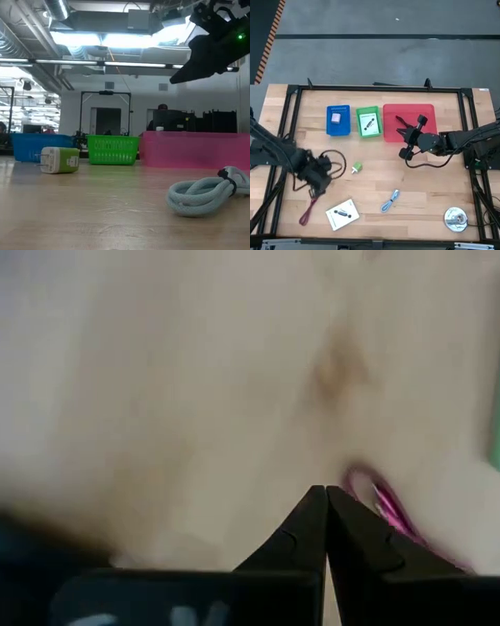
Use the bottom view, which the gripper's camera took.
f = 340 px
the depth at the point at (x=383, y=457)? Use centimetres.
approx. 21.9 centimetres
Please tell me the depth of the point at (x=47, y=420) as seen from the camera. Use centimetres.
approx. 23.1 centimetres
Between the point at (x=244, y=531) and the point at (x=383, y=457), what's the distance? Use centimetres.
approx. 11.0 centimetres
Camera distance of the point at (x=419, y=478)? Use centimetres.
approx. 22.1 centimetres
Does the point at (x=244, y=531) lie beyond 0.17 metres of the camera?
yes
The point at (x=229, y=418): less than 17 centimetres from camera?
no
